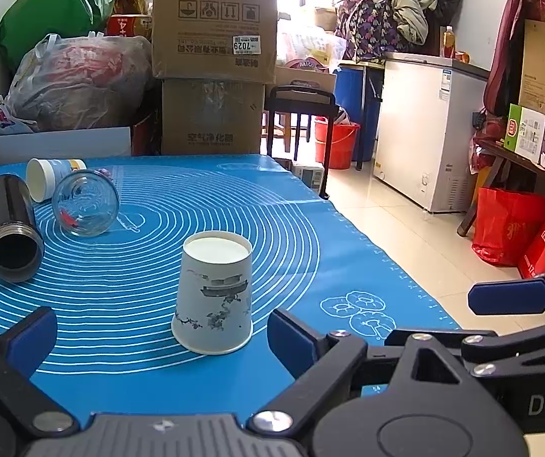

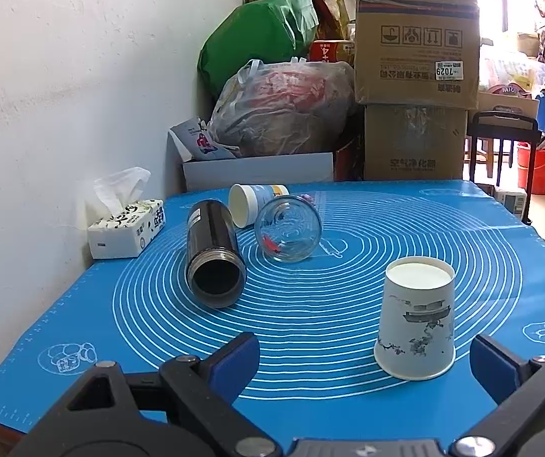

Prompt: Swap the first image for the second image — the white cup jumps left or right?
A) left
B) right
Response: B

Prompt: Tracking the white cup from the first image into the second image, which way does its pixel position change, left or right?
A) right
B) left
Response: A

